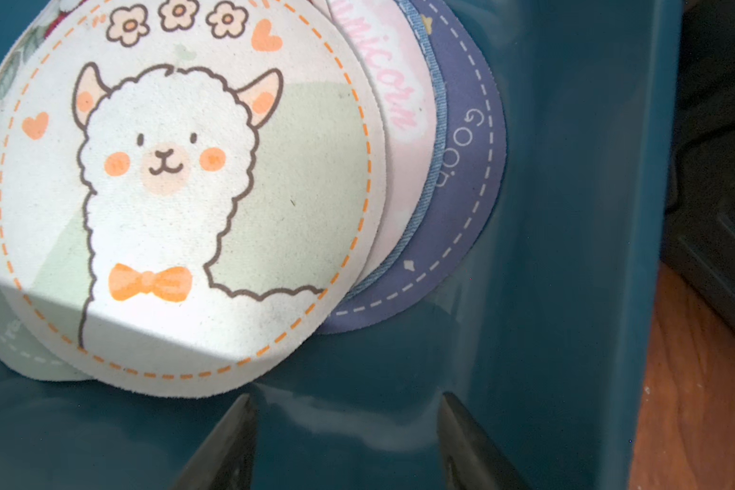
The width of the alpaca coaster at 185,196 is 0.175 metres.
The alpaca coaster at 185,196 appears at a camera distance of 0.134 metres.
